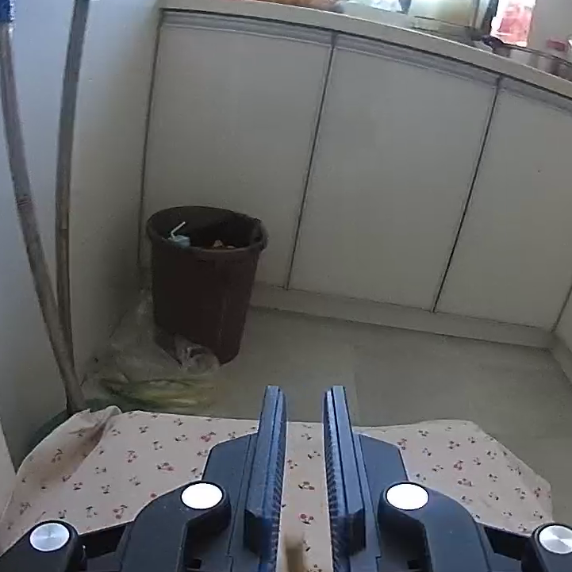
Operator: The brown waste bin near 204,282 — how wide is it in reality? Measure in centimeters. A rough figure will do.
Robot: ~21 cm.
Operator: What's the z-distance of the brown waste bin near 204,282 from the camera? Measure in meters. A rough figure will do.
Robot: ~0.94 m.
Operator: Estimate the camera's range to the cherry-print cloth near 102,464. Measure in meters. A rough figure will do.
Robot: ~0.46 m.
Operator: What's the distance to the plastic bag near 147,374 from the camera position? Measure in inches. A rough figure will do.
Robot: ~37 in.
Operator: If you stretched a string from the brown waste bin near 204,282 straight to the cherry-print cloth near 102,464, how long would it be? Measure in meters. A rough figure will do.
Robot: ~0.51 m.
